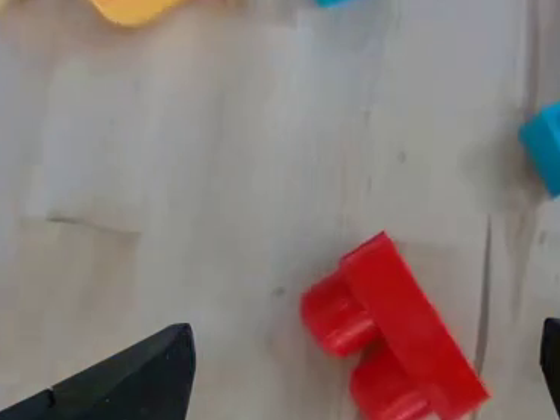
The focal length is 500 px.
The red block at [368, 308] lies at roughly 156 millimetres from the camera.
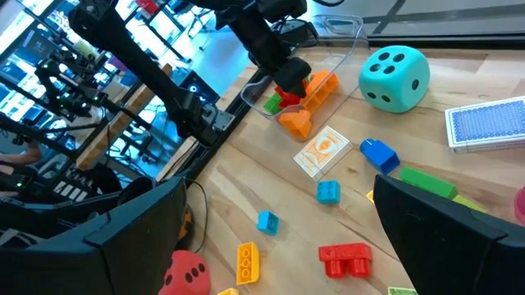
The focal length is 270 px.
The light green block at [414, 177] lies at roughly 349 millimetres from the camera.
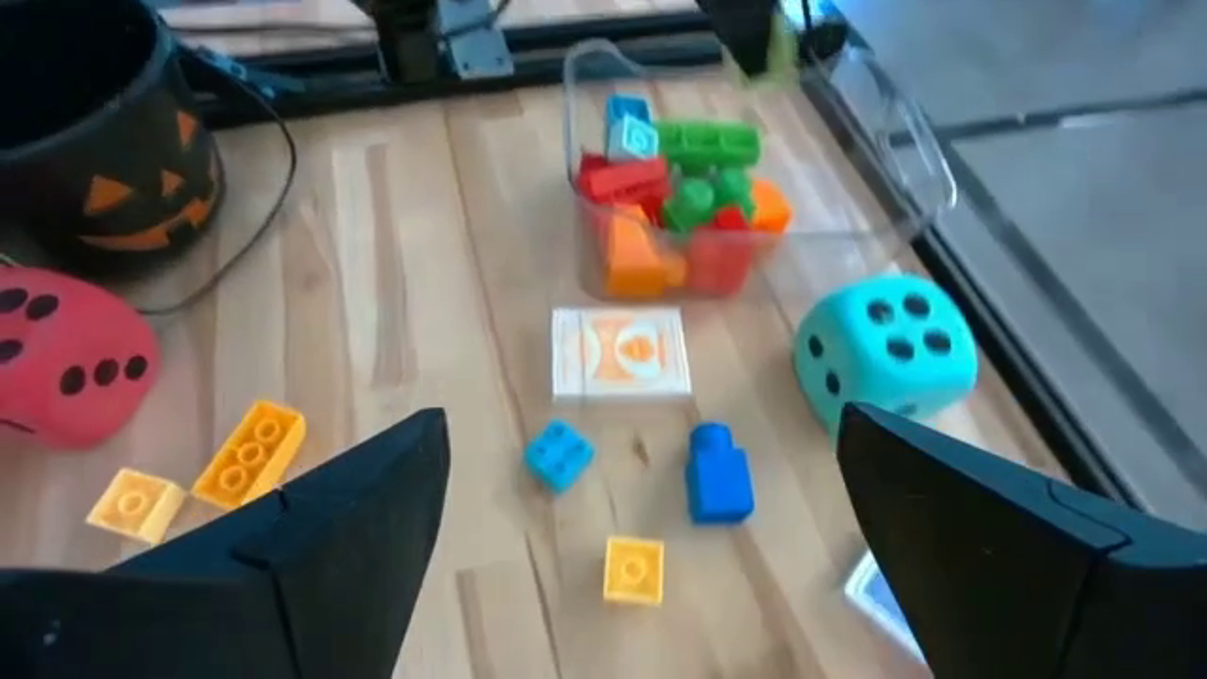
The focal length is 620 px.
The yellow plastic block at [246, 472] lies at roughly 357 millimetres from the camera.
